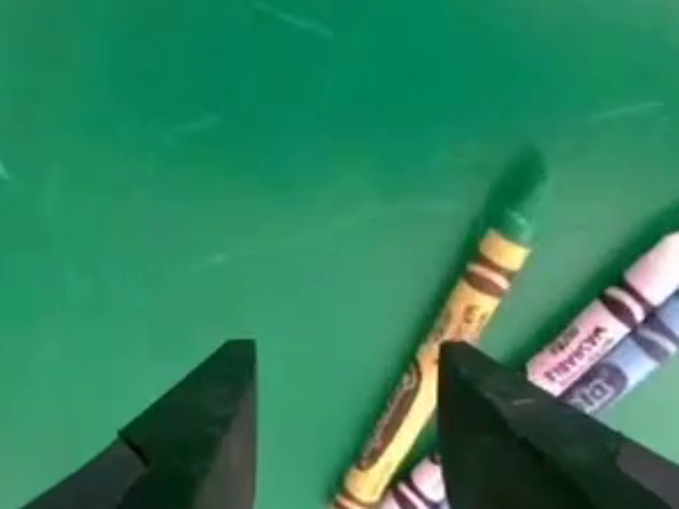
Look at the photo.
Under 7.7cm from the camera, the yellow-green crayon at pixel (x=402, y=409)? nope
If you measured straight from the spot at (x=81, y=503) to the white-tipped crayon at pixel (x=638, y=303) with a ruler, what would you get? 11cm
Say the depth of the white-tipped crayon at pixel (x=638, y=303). 14cm
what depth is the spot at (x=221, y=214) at 14cm
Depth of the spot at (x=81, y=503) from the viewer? 6cm
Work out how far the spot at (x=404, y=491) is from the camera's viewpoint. 16cm
